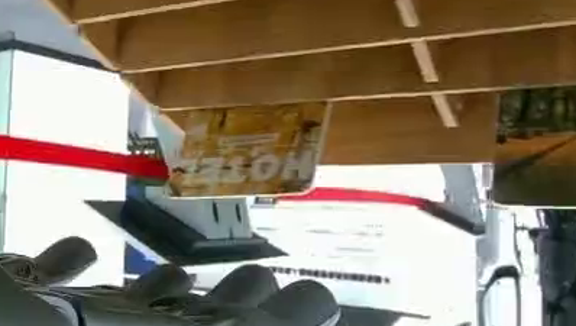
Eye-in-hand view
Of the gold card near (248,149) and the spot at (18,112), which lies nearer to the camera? the gold card near (248,149)
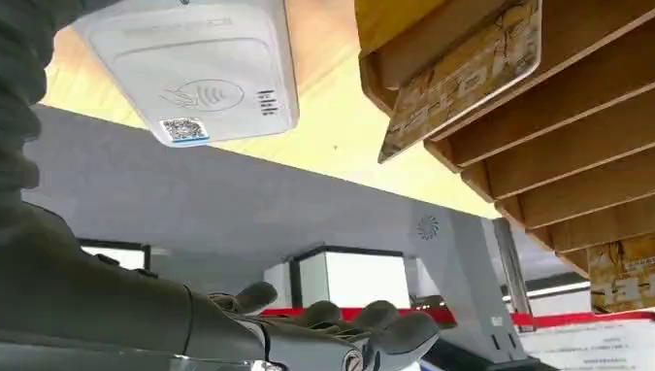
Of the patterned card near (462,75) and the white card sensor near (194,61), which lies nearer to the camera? the patterned card
